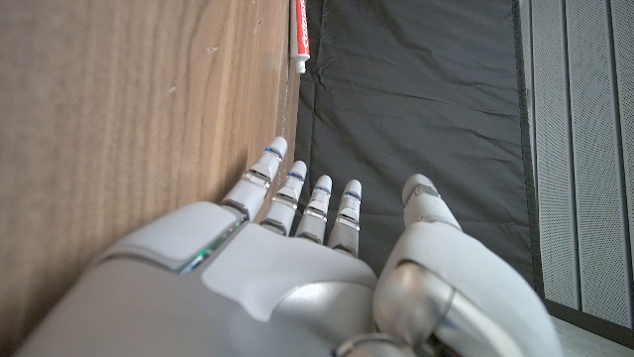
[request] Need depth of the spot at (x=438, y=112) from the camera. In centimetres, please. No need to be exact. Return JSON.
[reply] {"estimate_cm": 68}
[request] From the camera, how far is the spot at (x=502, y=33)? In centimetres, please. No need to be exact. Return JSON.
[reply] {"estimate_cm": 73}
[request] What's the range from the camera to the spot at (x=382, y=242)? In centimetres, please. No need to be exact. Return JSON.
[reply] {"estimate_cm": 62}
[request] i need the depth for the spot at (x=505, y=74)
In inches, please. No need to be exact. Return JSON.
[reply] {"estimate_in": 28}
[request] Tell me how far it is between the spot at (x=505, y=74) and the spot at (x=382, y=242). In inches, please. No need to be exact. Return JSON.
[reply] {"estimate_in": 25}
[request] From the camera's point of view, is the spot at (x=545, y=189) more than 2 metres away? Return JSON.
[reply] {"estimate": false}
